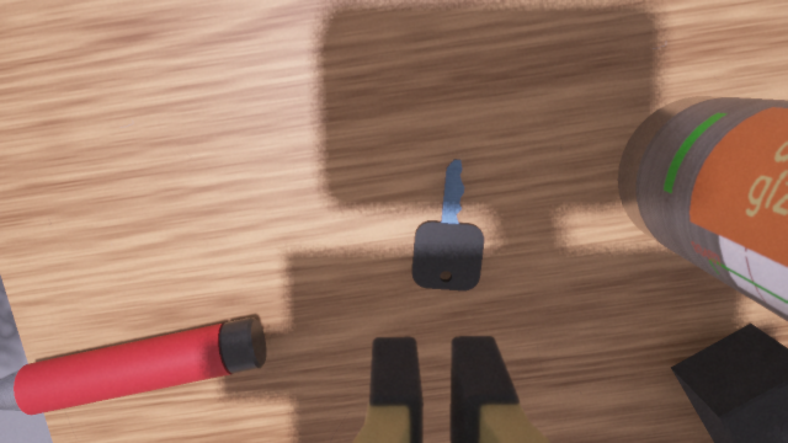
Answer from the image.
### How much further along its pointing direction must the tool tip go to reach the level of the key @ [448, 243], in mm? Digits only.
86

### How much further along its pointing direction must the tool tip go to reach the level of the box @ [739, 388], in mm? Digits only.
62

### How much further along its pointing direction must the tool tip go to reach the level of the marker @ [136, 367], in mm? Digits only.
73

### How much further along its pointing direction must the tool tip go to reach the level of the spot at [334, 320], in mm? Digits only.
89

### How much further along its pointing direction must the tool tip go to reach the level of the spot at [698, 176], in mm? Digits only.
40

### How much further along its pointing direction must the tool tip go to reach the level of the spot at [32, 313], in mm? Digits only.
90

